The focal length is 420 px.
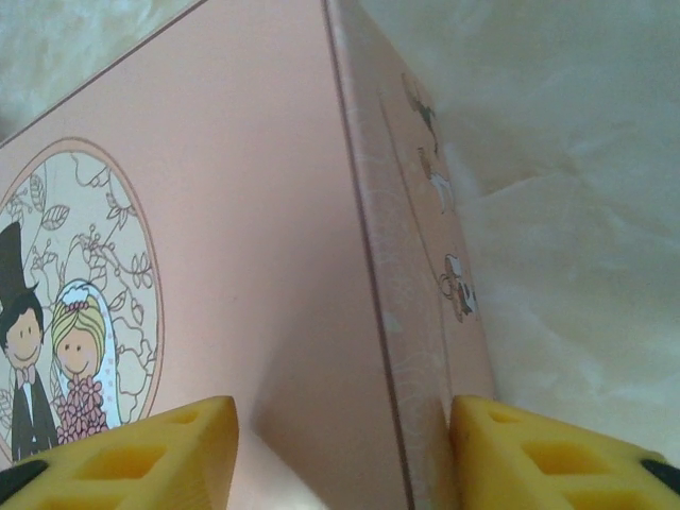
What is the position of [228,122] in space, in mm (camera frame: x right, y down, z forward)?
(-27, -33, 101)

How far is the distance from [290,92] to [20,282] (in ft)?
0.432

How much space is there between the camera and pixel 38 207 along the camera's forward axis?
149mm

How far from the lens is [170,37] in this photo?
0.377 ft

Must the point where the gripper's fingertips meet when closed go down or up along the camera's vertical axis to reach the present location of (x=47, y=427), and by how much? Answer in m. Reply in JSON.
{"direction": "down", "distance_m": 0.022}

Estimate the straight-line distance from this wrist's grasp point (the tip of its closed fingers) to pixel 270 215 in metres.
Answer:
0.048

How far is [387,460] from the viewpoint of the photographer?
7.7 cm

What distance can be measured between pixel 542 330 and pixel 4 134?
43.5cm

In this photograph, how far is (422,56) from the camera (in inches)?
6.74

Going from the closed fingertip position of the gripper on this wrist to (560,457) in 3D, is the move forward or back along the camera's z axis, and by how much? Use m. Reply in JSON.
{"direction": "back", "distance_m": 0.022}

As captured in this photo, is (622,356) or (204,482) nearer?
(204,482)

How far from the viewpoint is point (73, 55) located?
30.5 cm

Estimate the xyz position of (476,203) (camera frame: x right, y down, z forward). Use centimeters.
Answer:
(5.1, -2.1, 15.8)

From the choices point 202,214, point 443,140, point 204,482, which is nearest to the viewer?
point 204,482

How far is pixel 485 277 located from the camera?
0.155m

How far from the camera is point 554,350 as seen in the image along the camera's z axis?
14.2 centimetres

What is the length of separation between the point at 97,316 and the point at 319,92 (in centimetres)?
9.7

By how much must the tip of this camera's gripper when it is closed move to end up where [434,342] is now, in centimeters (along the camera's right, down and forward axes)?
(2.1, -1.7, 0.1)

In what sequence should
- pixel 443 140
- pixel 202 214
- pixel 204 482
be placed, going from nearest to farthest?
pixel 204 482 < pixel 202 214 < pixel 443 140

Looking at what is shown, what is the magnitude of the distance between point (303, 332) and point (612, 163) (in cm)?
11.9

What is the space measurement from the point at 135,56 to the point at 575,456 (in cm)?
14.7

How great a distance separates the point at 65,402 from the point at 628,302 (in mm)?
185

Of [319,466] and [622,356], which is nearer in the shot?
[319,466]

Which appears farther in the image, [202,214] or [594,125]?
[594,125]

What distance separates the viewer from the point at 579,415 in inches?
5.42

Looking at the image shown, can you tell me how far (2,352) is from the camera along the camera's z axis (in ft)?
0.517

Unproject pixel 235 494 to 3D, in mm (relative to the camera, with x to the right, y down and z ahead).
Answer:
(-24, 54, 96)
